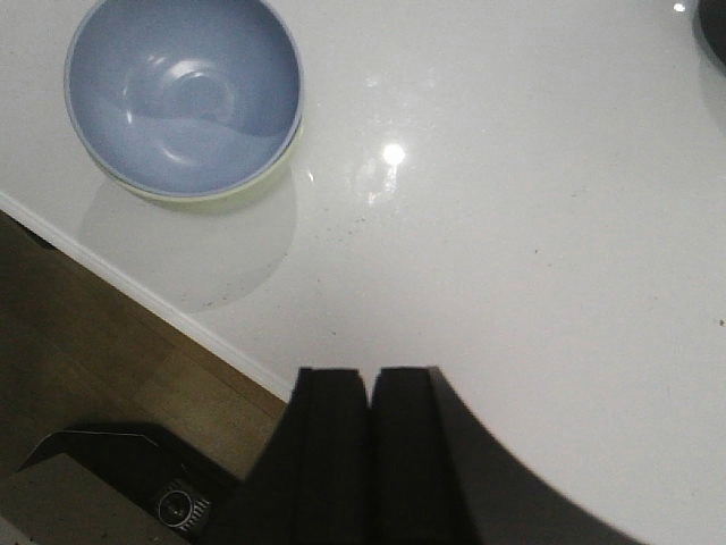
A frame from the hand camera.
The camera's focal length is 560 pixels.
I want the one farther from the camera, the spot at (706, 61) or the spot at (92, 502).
Given the spot at (706, 61) and the spot at (92, 502), the farther one from the lens is the spot at (92, 502).
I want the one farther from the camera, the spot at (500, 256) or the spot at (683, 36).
Given the spot at (500, 256) and the spot at (683, 36), the farther one from the lens is the spot at (683, 36).
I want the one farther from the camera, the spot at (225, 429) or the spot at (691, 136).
Given the spot at (225, 429) and the spot at (691, 136), the farther one from the lens is the spot at (225, 429).
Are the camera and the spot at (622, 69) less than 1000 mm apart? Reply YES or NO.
YES
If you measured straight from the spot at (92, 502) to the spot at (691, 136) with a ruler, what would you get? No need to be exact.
The spot at (92, 502) and the spot at (691, 136) are 845 mm apart.
